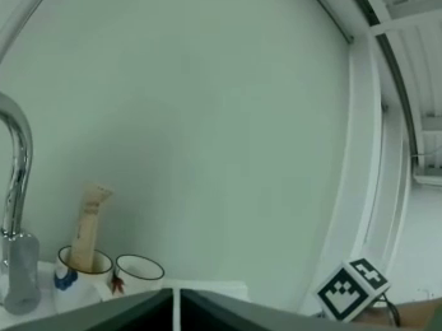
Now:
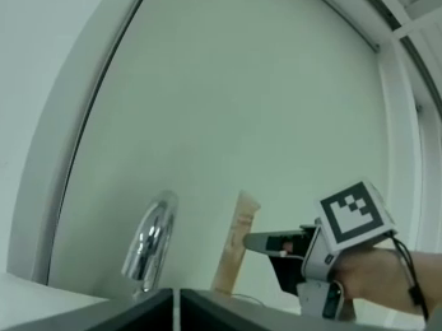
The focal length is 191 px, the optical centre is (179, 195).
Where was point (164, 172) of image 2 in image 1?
[76, 118]
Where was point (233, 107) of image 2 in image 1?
[167, 57]
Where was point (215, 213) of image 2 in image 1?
[133, 168]
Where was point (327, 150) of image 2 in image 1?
[276, 120]
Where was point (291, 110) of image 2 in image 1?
[237, 70]
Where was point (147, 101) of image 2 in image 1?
[68, 42]
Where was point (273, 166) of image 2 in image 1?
[207, 125]
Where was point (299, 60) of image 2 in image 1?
[257, 25]
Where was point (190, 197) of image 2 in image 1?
[103, 148]
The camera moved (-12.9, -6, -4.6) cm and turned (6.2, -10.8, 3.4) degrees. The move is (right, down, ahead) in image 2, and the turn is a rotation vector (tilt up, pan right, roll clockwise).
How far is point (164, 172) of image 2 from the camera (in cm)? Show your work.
Same point in image 1: (76, 118)
Lens distortion: too large to triangulate
Depth ≈ 49.5 cm
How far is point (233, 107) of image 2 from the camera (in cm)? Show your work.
Same point in image 1: (167, 57)
Lens distortion: too large to triangulate
Depth ≈ 54.7 cm
